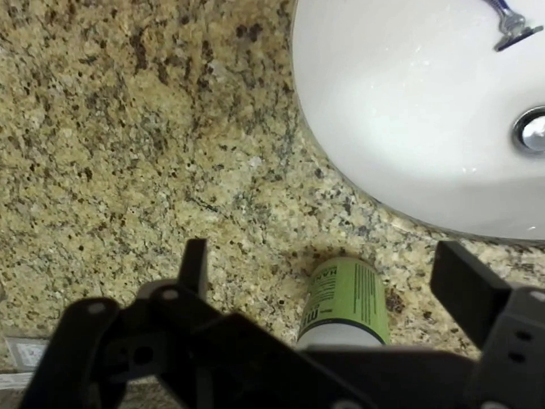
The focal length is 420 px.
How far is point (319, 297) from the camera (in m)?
0.33
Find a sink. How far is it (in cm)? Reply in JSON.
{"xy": [392, 124], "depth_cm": 44.8}
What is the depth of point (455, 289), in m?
0.14
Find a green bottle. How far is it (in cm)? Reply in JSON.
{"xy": [344, 296], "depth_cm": 31.6}
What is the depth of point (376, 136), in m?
0.44
